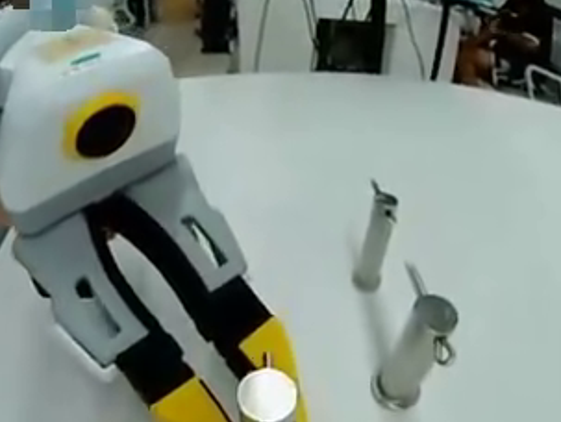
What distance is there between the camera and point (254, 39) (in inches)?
76.21

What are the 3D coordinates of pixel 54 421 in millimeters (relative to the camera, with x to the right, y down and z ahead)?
(-114, 101, 152)

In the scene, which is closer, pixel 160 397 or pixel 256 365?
pixel 160 397

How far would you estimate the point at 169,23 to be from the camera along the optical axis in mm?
4428

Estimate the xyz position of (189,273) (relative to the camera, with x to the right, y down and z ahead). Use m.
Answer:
(-0.036, 0.024, 0.151)

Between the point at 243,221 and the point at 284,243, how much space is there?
37 mm

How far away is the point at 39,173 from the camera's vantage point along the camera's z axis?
0.107 metres

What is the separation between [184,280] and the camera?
0.155m

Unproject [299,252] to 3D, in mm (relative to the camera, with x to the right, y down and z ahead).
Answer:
(12, 27, 257)

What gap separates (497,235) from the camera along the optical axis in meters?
0.284

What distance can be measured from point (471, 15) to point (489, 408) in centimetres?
220.9

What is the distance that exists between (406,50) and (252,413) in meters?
2.099

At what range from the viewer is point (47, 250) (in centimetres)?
12.8

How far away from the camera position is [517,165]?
38.8 centimetres

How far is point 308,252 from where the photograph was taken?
0.257 metres

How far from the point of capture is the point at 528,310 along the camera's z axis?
0.733ft

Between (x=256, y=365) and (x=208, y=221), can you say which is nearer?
(x=256, y=365)

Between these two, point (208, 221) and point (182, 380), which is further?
point (208, 221)

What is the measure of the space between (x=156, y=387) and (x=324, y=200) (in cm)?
21.2

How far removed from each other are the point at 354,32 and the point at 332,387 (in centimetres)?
216.1

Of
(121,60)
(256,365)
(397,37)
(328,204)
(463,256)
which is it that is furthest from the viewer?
(397,37)

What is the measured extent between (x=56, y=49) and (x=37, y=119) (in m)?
0.028

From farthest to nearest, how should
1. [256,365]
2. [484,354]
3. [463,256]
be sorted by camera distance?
[463,256]
[484,354]
[256,365]
